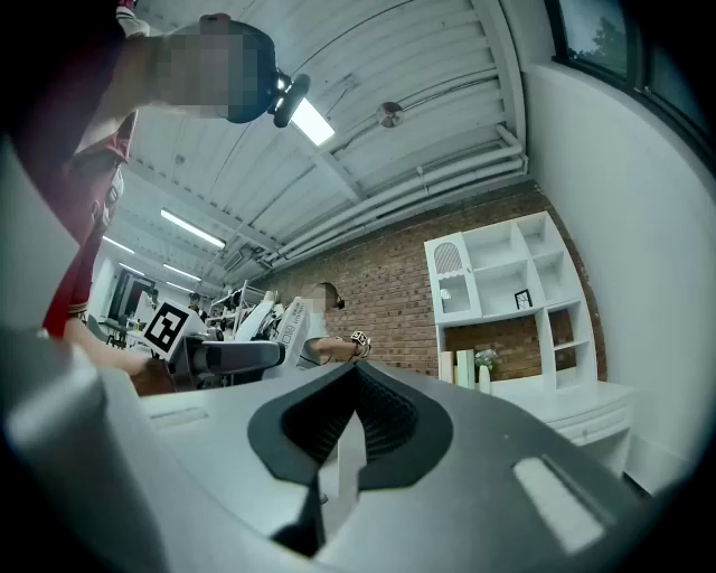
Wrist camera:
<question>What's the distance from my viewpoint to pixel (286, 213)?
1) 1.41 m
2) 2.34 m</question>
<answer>2</answer>
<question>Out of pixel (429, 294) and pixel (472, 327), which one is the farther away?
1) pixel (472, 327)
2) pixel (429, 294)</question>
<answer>2</answer>
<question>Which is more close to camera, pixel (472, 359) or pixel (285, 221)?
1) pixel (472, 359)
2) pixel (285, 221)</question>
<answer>1</answer>
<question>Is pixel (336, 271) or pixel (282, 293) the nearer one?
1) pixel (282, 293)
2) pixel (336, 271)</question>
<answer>2</answer>
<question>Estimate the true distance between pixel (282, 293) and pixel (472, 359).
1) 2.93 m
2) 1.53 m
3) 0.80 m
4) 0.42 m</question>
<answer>1</answer>
